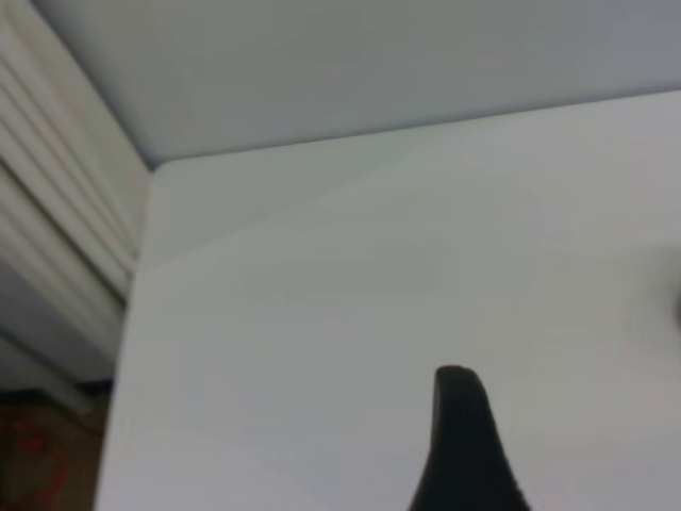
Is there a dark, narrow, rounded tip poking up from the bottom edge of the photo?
Yes, a dark rounded tip pokes up from the bottom edge.
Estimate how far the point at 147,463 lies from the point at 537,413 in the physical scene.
15.6 inches
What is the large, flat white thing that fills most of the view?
A white tabletop
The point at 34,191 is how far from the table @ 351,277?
13.4 inches
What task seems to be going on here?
Unclear; no object is being handled
